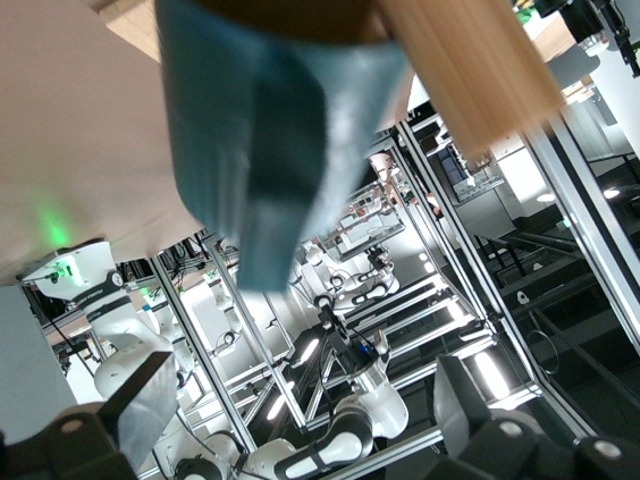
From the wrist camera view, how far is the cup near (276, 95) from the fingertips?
Around 106 millimetres
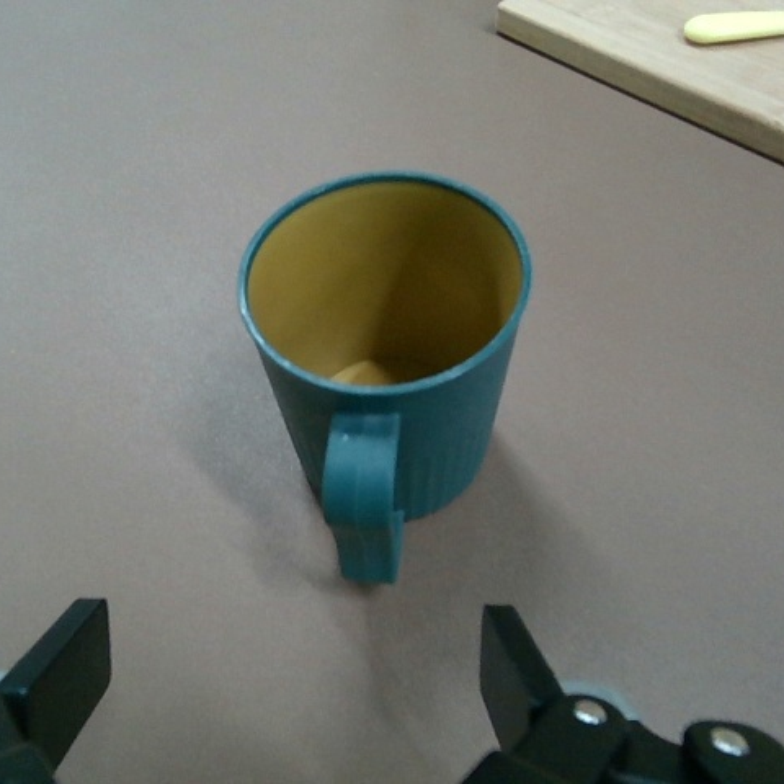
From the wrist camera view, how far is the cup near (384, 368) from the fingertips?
Around 137 millimetres
